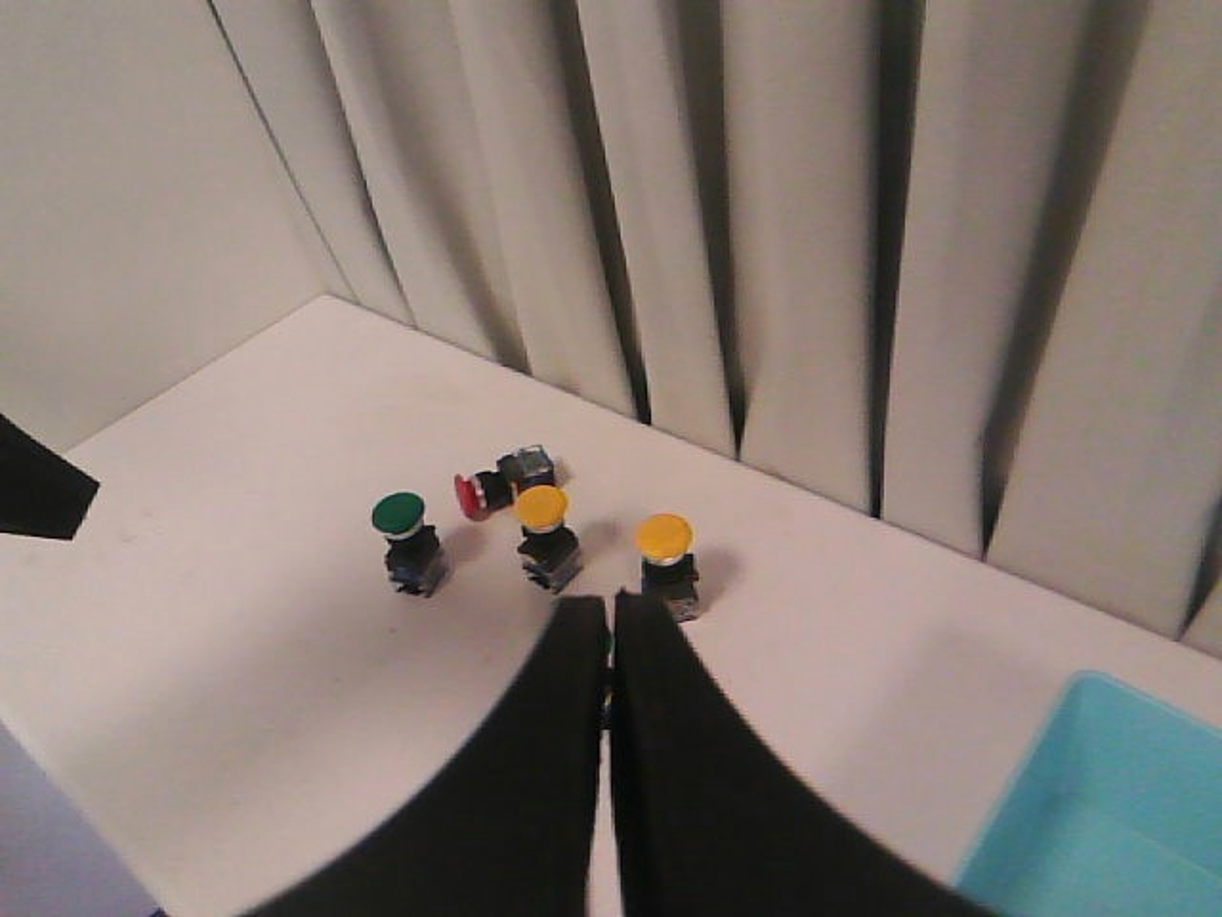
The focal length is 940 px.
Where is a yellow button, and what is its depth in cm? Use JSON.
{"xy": [663, 535], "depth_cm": 61.7}
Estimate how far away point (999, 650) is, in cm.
61.3
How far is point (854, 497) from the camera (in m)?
0.712
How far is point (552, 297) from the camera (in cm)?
78.2
